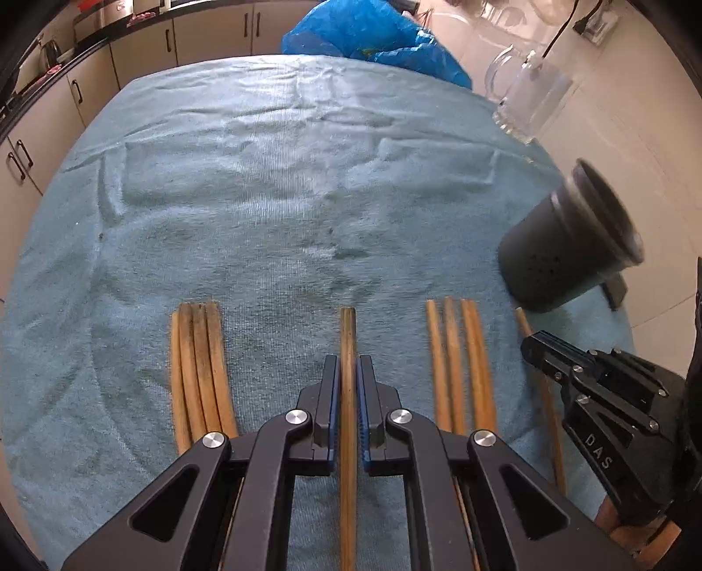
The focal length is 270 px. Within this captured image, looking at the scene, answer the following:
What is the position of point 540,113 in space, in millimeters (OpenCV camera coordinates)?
(293, -275, 263)

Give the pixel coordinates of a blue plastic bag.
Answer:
[377, 34]

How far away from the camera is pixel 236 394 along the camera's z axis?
0.117m

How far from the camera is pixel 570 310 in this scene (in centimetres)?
18.9

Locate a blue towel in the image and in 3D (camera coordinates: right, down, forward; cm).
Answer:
[285,185], at (-4.3, -7.5, 17.2)

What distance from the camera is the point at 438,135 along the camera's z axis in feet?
0.794

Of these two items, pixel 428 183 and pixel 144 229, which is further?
pixel 428 183

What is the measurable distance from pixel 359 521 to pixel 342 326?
0.348 feet

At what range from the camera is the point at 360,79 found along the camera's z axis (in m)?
0.270

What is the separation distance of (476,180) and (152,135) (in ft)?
1.036

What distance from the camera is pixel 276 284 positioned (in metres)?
0.143

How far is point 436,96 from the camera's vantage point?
297 mm

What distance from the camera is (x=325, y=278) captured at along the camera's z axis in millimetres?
150

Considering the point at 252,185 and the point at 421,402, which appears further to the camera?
the point at 252,185

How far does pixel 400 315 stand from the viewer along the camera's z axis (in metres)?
0.151

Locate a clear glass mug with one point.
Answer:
(526, 101)

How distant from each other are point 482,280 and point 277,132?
202 millimetres

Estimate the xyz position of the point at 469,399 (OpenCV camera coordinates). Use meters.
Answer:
(0.070, 0.062, 0.138)

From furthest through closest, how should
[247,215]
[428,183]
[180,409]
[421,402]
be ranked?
[428,183] → [247,215] → [421,402] → [180,409]

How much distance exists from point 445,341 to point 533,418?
9.4cm
